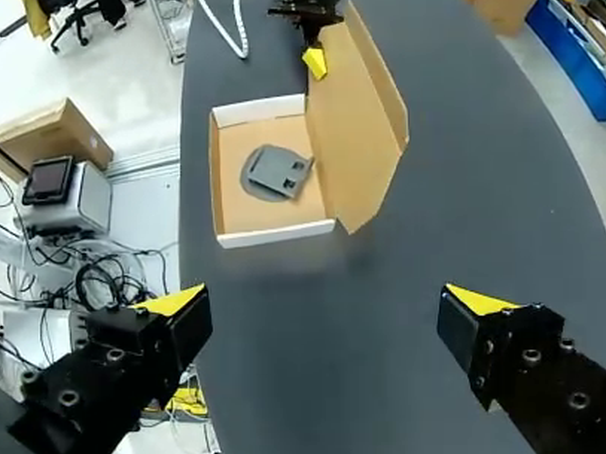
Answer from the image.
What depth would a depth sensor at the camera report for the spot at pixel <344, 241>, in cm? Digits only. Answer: 39.7
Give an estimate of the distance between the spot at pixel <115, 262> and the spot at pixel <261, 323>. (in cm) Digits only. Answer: 94.4
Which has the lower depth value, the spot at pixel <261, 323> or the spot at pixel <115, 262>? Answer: spot at pixel <261, 323>
